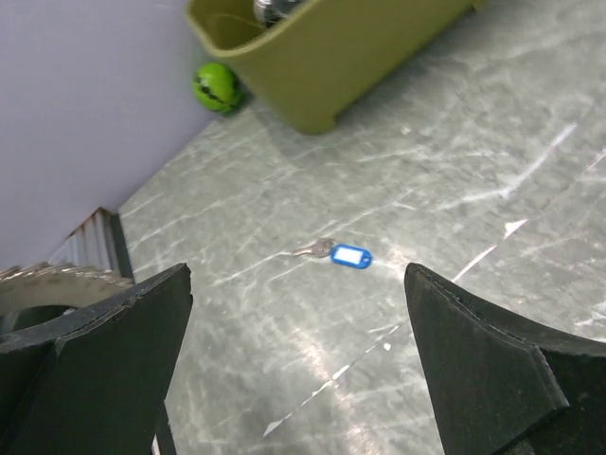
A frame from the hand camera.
[request] How far apart sideways are the gripper tips and the small silver key, and in what direction?
[reply] 1.9cm right
[request] How far off is the blue tag from the hand's fingertips?
[reply] roughly 26.3cm
[request] Robot, how far forward along the gripper's pointing direction is the small silver key from your fingertips?
[reply] roughly 17.8cm
